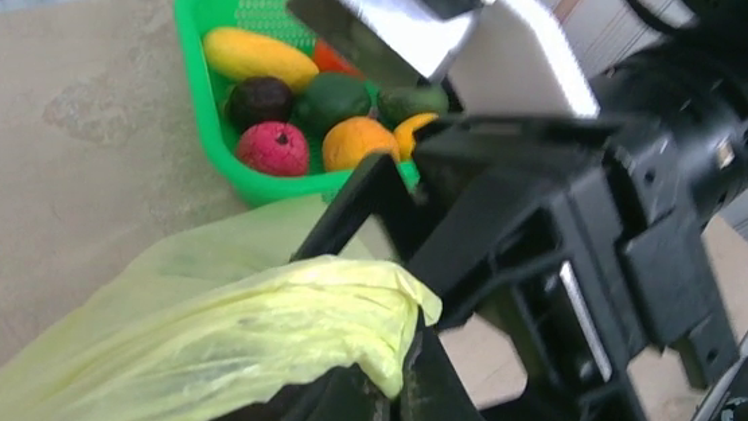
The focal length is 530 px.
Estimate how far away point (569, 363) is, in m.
0.111
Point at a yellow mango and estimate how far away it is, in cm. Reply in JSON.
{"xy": [256, 57], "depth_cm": 51.9}
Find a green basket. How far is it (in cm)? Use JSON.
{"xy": [199, 81], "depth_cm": 43.0}
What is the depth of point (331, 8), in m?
0.129
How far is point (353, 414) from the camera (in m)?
0.064
